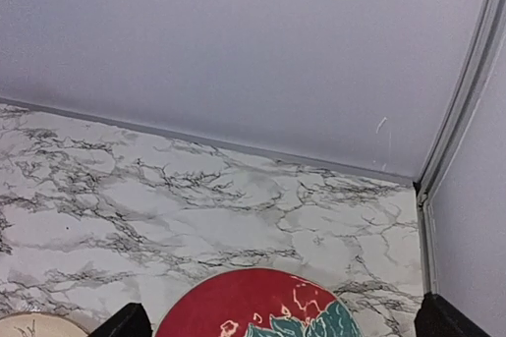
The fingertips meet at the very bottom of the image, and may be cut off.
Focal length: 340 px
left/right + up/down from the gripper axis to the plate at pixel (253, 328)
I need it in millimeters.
27 mm to the left and 217 mm down

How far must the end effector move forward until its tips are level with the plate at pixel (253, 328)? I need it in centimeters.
about 14.1 cm

